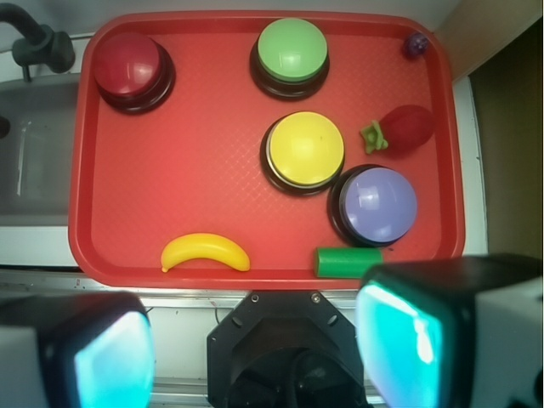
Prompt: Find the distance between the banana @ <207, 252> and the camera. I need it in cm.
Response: 26.5 centimeters.

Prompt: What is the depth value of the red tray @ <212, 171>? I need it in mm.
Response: 295 millimeters.

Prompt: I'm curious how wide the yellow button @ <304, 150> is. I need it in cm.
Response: 7.0 centimeters.

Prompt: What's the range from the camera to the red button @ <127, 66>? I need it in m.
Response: 0.269 meters.

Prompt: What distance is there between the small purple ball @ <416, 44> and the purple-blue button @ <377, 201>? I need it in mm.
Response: 187 millimeters.

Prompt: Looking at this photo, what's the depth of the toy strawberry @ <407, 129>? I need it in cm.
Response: 26.6 centimeters.

